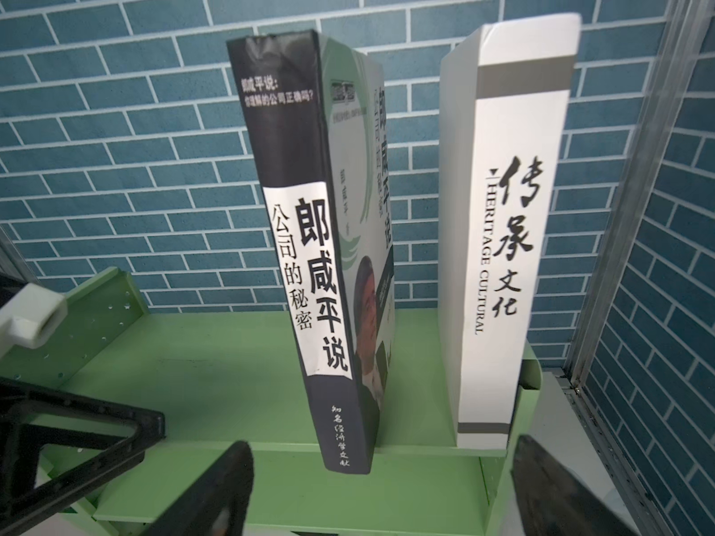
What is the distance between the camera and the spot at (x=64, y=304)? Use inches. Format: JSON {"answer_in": 8.5}
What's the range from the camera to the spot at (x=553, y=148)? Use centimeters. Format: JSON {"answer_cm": 14.1}
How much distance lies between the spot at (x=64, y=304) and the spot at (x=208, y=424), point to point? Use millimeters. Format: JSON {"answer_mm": 159}
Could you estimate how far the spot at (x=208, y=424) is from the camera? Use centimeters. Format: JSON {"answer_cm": 30.5}
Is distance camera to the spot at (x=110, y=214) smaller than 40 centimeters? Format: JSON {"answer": false}
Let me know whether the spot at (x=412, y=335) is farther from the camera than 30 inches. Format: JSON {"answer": false}
